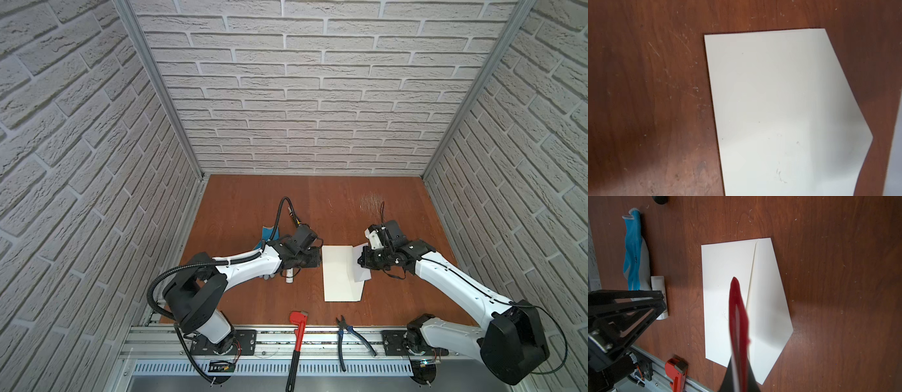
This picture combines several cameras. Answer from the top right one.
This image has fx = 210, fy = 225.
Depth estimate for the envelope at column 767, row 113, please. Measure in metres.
0.185 m
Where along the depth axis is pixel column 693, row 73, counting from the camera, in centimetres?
14.8 cm
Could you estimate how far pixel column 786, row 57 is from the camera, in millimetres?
196 mm
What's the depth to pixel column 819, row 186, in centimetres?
22.6 cm
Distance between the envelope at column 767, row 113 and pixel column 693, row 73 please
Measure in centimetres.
7.3 cm
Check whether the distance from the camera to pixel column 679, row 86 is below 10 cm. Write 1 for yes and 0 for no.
0
